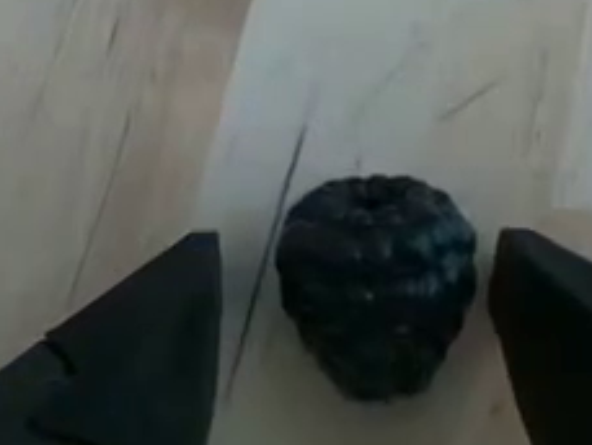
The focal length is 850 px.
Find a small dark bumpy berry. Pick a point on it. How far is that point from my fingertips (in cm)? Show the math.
Where the fingertips would meet: at (377, 277), depth ≈ 10.9 cm
Small dark bumpy berry: at (373, 257), depth ≈ 9.2 cm
Ahead = object depth - fingertip depth = 9.2 - 10.9 = -1.7 cm
Right of the fingertips ≈ -0.2 cm
Down from the fingertips ≈ -0.5 cm
Straight-line distance = √(ahead² + right² + down²) = √((-1.7)² + (-0.2)² + (-0.5)²) = 1.8 cm
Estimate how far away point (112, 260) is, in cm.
10.8
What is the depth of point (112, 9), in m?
0.12
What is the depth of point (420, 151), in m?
0.11
